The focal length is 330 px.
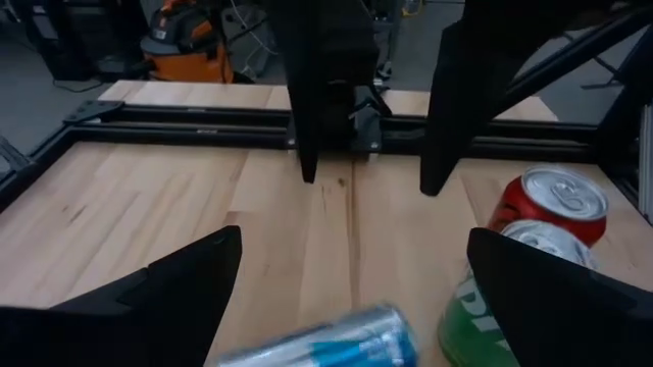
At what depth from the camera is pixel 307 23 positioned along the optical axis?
10.4 centimetres

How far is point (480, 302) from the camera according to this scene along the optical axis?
0.647ft

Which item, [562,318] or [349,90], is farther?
[349,90]

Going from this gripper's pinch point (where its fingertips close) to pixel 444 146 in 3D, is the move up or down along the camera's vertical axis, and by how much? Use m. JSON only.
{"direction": "up", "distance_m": 0.034}

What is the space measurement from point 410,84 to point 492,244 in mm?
2429

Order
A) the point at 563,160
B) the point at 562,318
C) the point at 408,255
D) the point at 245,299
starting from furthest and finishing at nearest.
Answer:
1. the point at 563,160
2. the point at 408,255
3. the point at 245,299
4. the point at 562,318

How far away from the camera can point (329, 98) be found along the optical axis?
41.3cm

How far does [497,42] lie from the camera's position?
0.365ft

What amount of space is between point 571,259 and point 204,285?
19.4 cm

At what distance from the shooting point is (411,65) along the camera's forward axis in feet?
8.468

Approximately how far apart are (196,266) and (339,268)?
252 millimetres

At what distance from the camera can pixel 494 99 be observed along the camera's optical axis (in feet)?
0.385

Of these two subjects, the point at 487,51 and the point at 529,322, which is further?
the point at 487,51

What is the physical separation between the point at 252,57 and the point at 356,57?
2.505 meters

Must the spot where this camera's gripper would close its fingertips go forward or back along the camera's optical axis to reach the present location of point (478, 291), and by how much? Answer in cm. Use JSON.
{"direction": "forward", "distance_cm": 8.8}

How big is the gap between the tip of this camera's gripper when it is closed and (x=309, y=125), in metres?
0.044

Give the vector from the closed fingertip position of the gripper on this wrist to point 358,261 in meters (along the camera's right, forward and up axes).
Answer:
(0.019, 0.213, -0.054)

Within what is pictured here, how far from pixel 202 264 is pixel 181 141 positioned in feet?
1.379

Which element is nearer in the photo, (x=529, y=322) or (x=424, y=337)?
(x=529, y=322)

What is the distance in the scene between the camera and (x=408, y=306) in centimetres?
29.0

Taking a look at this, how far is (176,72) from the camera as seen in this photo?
1.839 metres

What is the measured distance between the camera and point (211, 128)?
464mm

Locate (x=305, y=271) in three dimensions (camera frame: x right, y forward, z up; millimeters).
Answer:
(-22, 314, -81)

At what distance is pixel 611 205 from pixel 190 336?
18.96 inches

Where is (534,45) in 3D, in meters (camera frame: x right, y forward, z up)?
(0.070, 0.111, 0.048)

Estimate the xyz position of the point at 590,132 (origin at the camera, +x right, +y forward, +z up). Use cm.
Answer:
(36.3, 45.4, 7.5)

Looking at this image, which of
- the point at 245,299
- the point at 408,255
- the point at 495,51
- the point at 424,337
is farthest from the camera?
the point at 408,255
